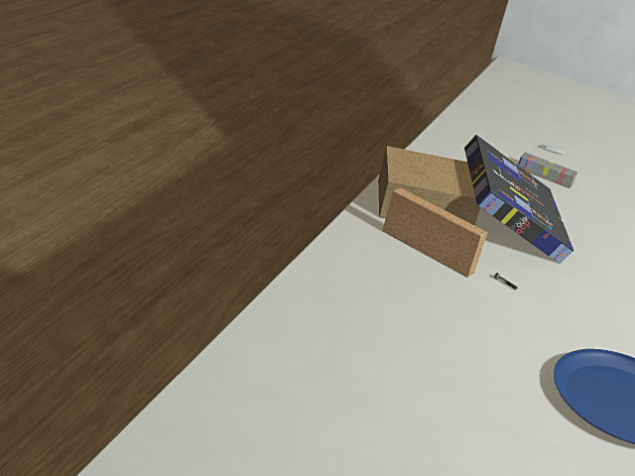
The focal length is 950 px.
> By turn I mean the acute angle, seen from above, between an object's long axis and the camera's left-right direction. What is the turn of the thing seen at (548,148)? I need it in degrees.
23°
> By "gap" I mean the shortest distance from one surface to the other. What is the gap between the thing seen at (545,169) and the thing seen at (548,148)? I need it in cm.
8.0 cm
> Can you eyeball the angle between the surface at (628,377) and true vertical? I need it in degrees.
89°
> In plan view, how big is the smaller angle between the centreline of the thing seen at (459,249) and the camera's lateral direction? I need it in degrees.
39°
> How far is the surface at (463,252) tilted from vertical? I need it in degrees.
0°
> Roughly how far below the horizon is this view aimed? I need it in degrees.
29°
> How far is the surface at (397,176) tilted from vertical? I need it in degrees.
90°
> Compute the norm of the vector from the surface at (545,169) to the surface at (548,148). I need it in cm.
10.5 cm
